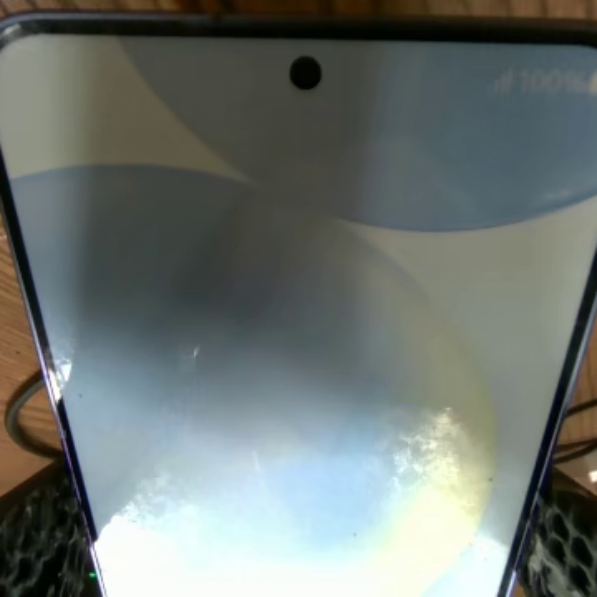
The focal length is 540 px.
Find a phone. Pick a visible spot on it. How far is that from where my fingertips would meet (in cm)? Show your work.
Where the fingertips would meet: pixel (309, 490), depth ≈ 9.5 cm
Phone: pixel (315, 196), depth ≈ 6.3 cm
Forward = object depth − fingertip depth = 6.3 − 9.5 = -3.2 cm
Right of the fingertips ≈ 0.1 cm
Down from the fingertips ≈ -4.6 cm
Straight-line distance = √(forward² + right² + down²) = √((-3.2)² + 0.1² + (-4.6)²) = 5.6 cm
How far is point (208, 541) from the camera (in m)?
0.091
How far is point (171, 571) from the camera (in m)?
0.093
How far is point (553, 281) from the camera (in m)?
0.068
